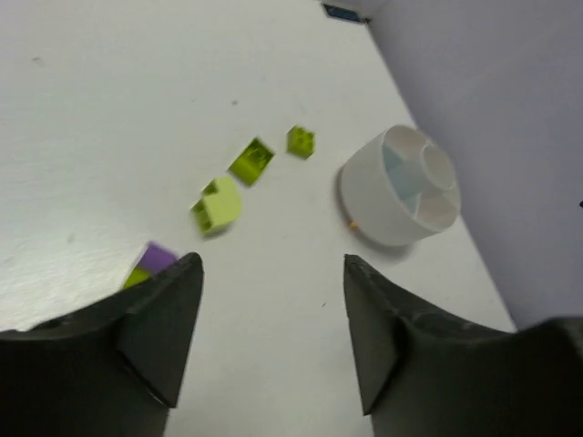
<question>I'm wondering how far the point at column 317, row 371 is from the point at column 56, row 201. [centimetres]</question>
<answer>Around 30.2 cm.</answer>
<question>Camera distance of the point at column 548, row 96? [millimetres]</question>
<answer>Around 566 mm.</answer>
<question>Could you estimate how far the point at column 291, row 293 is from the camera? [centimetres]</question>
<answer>Around 39.8 cm.</answer>
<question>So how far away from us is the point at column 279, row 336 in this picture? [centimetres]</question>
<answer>Around 37.2 cm.</answer>
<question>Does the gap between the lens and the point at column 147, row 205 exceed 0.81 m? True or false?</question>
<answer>False.</answer>
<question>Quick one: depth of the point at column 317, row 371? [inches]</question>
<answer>Around 15.0 in.</answer>
